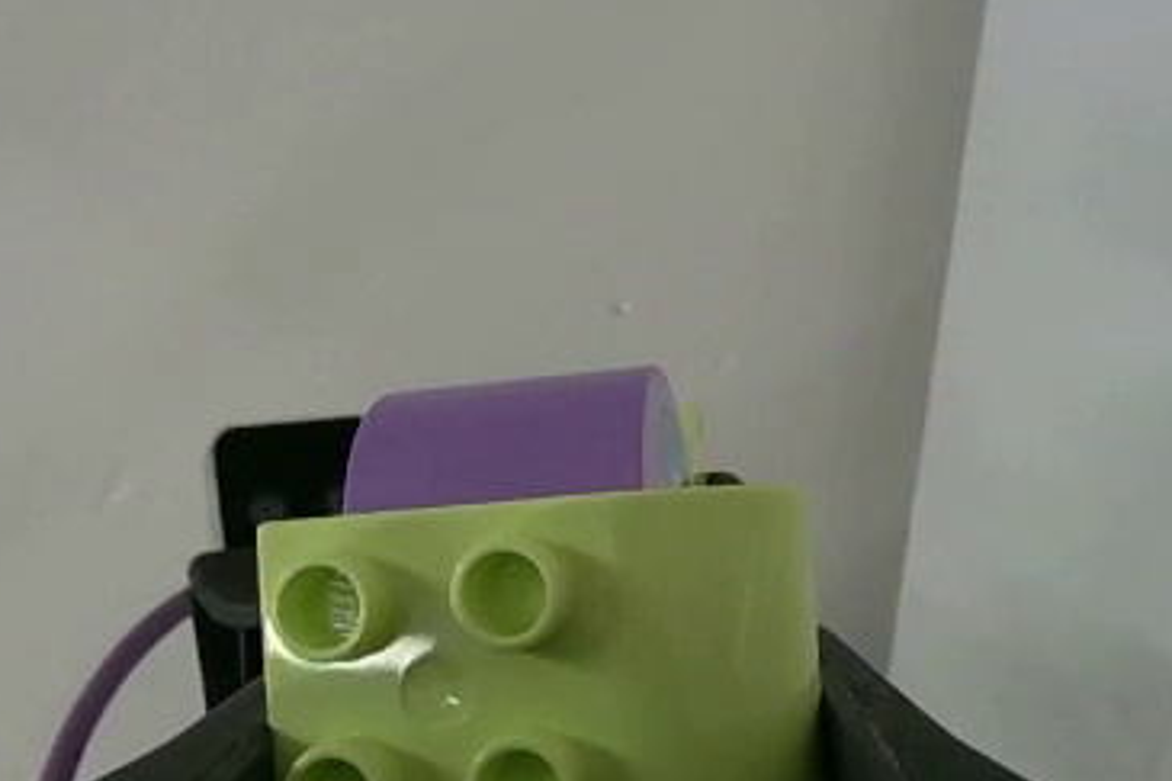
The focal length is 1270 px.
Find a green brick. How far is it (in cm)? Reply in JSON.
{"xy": [563, 686], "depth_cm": 10.7}
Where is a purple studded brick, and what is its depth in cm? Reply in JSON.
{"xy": [592, 432], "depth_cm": 12.5}
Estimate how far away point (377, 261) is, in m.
0.71
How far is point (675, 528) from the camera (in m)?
0.11
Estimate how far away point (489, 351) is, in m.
0.72
